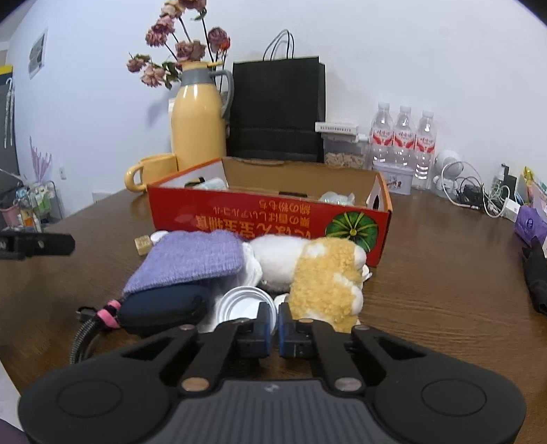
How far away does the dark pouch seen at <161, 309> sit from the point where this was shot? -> 0.151 m
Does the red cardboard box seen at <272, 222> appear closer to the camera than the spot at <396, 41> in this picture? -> yes
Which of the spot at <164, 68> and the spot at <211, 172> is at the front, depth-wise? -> the spot at <211, 172>
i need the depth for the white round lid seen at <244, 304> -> 0.150 m
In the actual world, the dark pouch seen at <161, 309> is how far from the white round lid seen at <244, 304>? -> 0.057 m
